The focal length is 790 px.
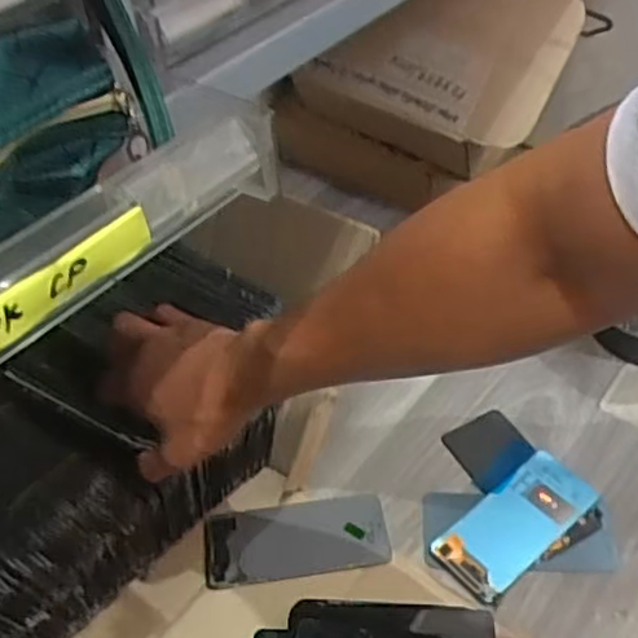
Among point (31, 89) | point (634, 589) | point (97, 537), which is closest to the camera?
point (31, 89)

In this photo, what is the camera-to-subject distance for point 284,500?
2.307 ft

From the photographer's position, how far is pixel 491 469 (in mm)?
728

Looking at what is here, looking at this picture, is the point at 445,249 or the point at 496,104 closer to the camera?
the point at 445,249

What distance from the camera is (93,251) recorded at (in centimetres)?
28.2

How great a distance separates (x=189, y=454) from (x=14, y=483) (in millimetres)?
124

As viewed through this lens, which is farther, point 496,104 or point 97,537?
point 496,104

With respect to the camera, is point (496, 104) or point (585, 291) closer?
point (585, 291)

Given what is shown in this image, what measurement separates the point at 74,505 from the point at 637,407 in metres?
0.53

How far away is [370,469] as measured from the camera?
2.415 feet

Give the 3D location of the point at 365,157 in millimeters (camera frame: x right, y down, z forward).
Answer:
(58, -201, 980)

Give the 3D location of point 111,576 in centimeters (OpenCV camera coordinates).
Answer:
(-16.2, 20.2, 62.5)

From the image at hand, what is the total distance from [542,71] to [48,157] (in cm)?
66.5

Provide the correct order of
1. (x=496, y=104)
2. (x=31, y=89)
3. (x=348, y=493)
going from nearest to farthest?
(x=31, y=89), (x=348, y=493), (x=496, y=104)

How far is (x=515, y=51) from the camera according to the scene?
0.87 m

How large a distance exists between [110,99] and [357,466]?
0.49m

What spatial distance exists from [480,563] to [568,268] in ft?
1.32

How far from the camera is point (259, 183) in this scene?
35.3 centimetres

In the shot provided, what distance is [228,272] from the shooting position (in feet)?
2.27

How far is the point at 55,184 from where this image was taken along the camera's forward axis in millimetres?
317

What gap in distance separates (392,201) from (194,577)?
54.3 centimetres

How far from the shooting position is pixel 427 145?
0.92 meters

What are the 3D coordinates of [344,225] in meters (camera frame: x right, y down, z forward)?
(0.022, -0.079, 0.664)
